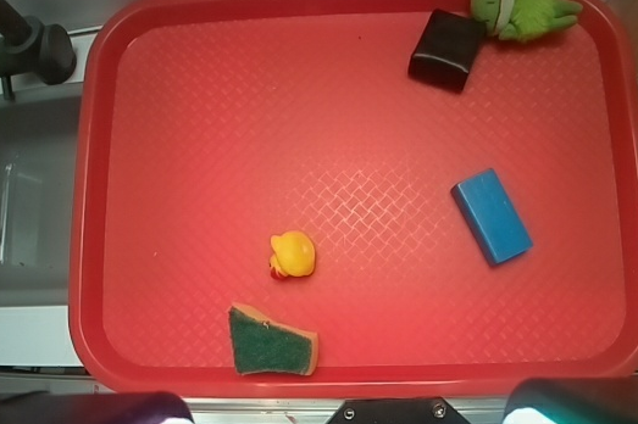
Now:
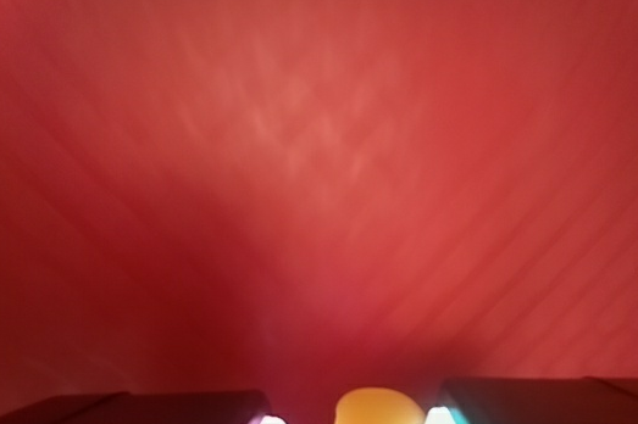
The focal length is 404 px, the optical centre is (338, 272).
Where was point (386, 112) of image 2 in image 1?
[322, 171]
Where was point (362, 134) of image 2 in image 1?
[315, 178]
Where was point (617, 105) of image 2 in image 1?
[406, 160]
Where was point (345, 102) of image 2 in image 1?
[310, 170]
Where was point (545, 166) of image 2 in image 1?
[377, 182]
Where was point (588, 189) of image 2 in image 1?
[396, 189]
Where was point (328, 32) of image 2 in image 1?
[305, 152]
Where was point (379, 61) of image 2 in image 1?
[319, 158]
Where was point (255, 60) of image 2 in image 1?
[285, 161]
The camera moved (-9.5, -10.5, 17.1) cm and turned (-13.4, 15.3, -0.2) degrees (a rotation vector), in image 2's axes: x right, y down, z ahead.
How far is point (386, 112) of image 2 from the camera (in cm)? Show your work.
Same point in image 1: (322, 171)
Lens distortion: small
Without the rotation = (322, 171) rotated by (13.4, -15.3, 0.2) degrees = (203, 53)
Shift in x = 203 − 386 = -183 px
Pixels from centre = 203 − 338 = -135 px
Depth = (focal length × move right − pixels from centre × move ahead) / shift = (404 × (-9.5) − (-135) × 17.1) / (-183) = (-3838 − (-2308.5)) / (-183) = -1529.5 / (-183) = 8.4 cm
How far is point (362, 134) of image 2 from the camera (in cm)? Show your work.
Same point in image 1: (315, 178)
Lens distortion: small
Without the rotation = (315, 178) rotated by (13.4, -15.3, 0.2) degrees = (195, 61)
Shift in x = 195 − 362 = -167 px
Pixels from centre = 195 − 338 = -143 px
Depth = (focal length × move right − pixels from centre × move ahead) / shift = (404 × (-9.5) − (-143) × 17.1) / (-167) = (-3838 − (-2445.3)) / (-167) = -1392.7 / (-167) = 8.3 cm
